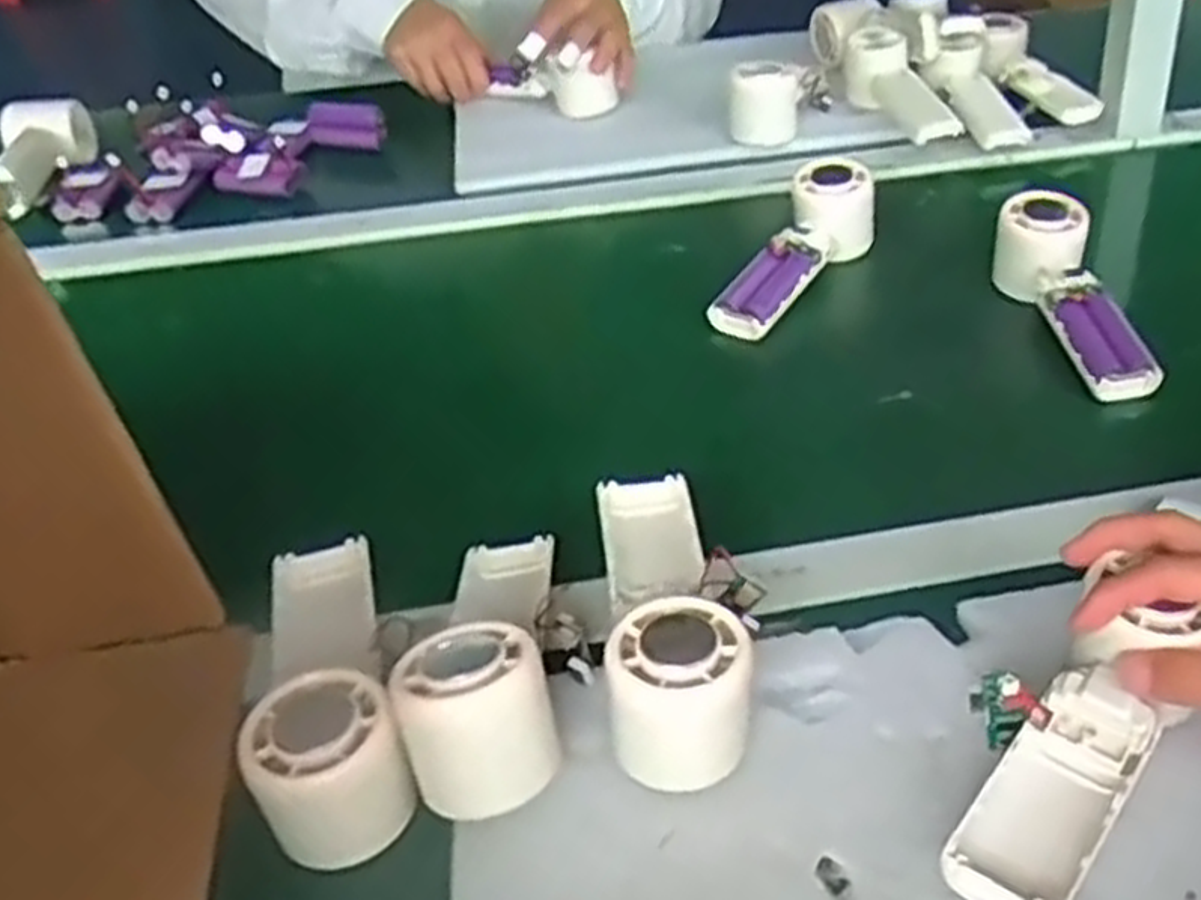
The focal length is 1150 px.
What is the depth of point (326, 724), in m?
0.46
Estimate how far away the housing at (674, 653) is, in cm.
49.8
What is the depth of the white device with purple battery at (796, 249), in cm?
78.2
